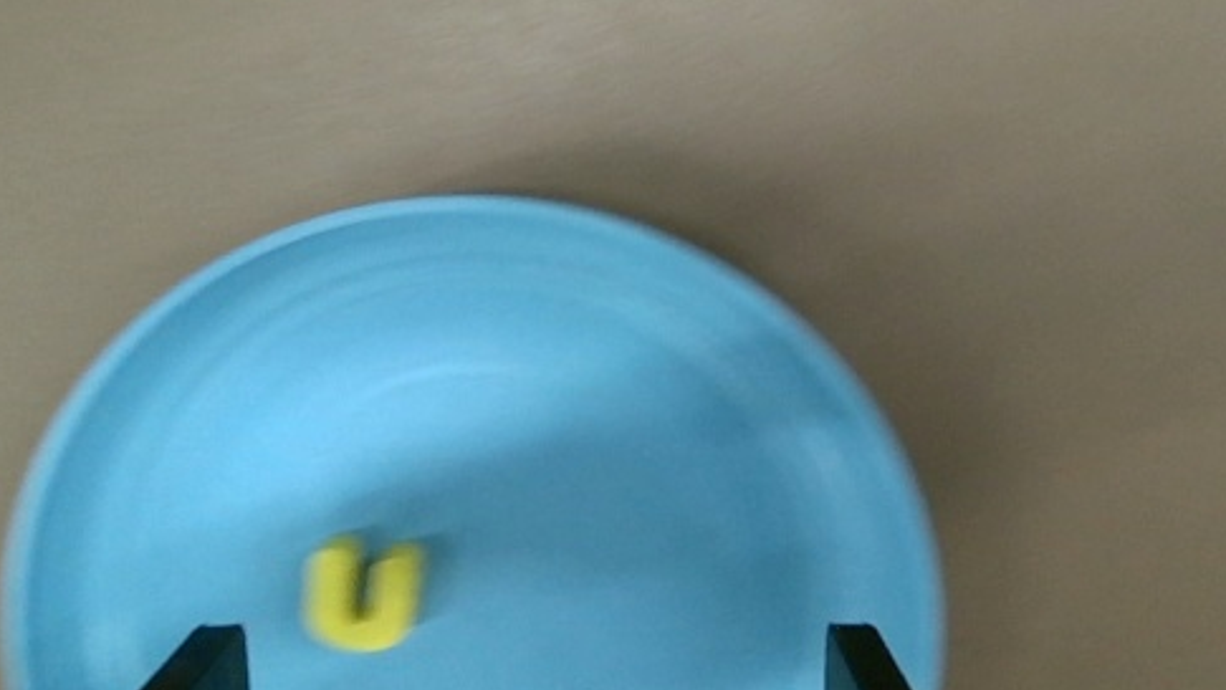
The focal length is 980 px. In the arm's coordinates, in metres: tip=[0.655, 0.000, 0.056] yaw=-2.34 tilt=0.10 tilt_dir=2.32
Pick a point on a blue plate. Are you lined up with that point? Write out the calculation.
Blue plate: at (648, 486)
Spot straight below the gripper: (556, 509)
Gap right in the picture ~ 0.021 m
Gap up in the picture ~ 0.005 m
Picture right, in the arm's axes = (cos(yaw), sin(yaw)) = (cos(-2.34), sin(-2.34)) = (-0.696, -0.718)
Picture up, in the arm's axes = (-sin(yaw), cos(yaw)) = (0.718, -0.696)
Move = gap right * picture right + gap up * picture up = 0.021 * (-0.696, -0.718) + 0.005 * (0.718, -0.696) = (-0.011, -0.019) m
Target = tip + move = (0.655, 0.000) + (-0.011, -0.019) = (0.644, -0.019) m
Length of the move = sqrt((-0.011)**2 + (-0.019)**2) = 0.022 m
Lined up (within 0.02 m)? 0.022 >= 0.02, so no
